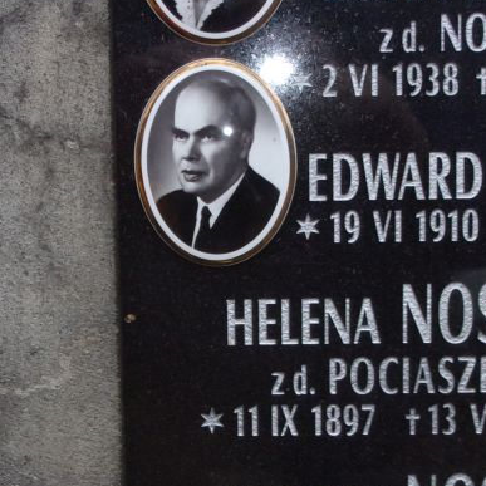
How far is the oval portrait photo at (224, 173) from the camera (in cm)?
77.9
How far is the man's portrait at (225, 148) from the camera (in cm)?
77.9
